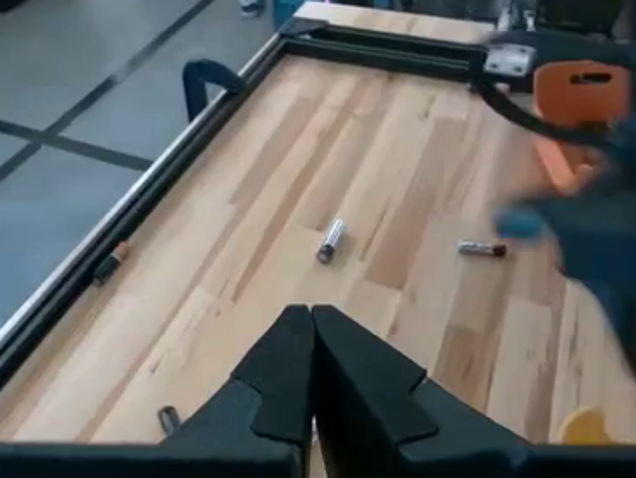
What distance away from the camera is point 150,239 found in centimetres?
55.6

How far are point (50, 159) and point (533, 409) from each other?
215.9 cm

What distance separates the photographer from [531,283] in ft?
1.710

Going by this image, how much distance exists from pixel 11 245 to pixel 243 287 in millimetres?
1619

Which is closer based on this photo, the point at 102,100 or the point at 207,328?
the point at 207,328

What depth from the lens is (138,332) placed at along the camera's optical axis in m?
0.477

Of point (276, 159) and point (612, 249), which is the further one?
point (276, 159)

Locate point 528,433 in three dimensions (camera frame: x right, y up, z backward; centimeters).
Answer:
(15.1, -14.2, -42.0)

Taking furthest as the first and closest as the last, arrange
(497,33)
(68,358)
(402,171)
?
(497,33)
(402,171)
(68,358)

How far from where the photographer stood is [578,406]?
0.437 metres

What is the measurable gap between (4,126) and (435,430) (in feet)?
8.829

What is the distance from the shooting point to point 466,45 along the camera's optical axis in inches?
31.73

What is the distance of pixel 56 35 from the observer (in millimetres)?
2930

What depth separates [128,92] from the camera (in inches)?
98.54

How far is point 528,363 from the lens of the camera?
1.518 feet

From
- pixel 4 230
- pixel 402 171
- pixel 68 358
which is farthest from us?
pixel 4 230

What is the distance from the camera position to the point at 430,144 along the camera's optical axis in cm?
66.8

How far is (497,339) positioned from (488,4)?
253.8cm

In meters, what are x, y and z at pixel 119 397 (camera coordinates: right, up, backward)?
(-0.159, -0.127, -0.433)

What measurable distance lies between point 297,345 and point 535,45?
0.755m

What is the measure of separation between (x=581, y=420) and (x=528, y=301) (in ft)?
0.543

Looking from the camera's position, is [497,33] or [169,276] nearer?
[169,276]

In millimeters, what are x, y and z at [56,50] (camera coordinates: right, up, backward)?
(-1379, 989, -2802)
